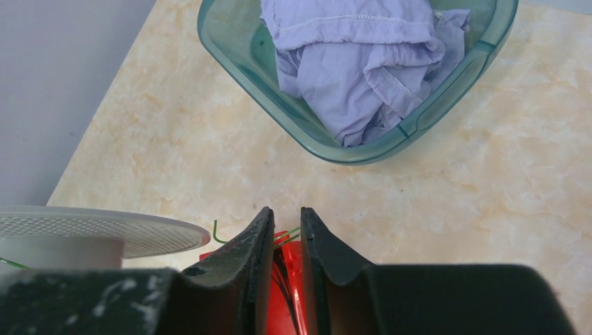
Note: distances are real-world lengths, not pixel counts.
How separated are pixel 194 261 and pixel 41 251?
12.00 inches

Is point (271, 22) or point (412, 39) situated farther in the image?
point (271, 22)

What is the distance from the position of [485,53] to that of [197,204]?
0.414m

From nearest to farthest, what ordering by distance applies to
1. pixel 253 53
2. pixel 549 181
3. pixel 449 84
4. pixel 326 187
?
pixel 449 84 < pixel 549 181 < pixel 326 187 < pixel 253 53

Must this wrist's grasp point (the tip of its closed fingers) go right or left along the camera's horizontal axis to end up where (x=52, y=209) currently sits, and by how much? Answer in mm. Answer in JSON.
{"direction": "left", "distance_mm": 101}

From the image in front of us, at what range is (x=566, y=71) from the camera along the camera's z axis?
0.296 metres

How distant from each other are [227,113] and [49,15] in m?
0.416

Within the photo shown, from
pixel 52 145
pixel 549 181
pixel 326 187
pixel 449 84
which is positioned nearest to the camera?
pixel 449 84

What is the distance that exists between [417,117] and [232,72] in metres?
0.235

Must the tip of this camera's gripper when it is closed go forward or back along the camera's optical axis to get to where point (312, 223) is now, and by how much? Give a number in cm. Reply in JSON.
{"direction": "back", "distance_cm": 3.1}

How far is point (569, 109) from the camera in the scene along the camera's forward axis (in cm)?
28.9

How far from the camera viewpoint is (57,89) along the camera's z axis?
0.625 meters

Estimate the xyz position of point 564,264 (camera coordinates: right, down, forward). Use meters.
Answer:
(0.241, 0.085, 0.269)

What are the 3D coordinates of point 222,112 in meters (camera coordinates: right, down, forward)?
(-0.119, -0.092, 0.488)

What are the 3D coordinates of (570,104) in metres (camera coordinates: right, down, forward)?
(0.266, -0.063, 0.290)

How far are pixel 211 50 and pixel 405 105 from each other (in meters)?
0.264

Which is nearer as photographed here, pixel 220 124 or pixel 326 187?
pixel 326 187

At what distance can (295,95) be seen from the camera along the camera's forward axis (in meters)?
0.396

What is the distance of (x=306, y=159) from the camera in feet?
1.324

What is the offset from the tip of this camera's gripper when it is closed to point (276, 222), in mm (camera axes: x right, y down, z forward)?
(-22, 50, 256)

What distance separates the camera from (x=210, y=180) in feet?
1.543

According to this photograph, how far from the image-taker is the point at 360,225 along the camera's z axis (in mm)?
355

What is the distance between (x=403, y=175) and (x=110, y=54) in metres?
0.675

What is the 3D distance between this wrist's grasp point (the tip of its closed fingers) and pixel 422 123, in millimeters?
179

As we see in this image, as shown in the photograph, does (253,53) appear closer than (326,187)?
No

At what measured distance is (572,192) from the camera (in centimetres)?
27.6

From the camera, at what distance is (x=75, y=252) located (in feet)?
0.560
